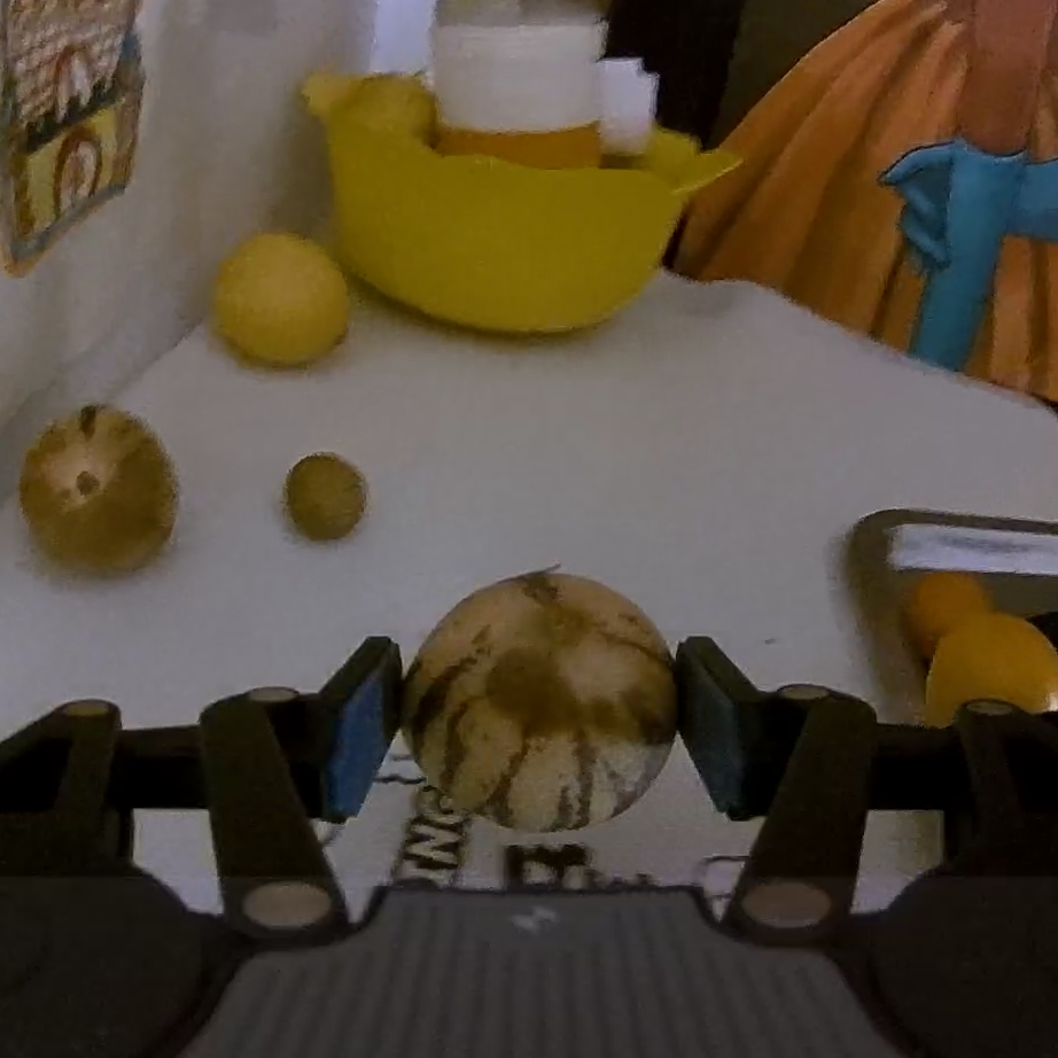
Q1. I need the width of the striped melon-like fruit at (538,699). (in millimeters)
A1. Around 47 mm.

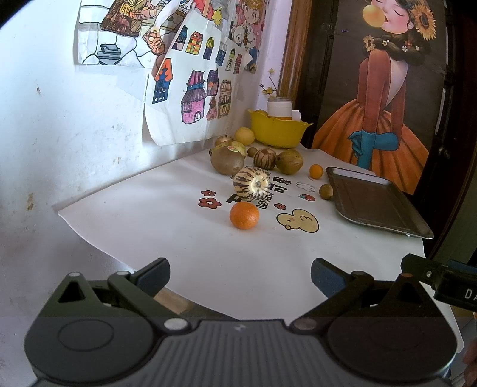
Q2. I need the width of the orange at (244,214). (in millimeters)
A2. Around 34 mm.

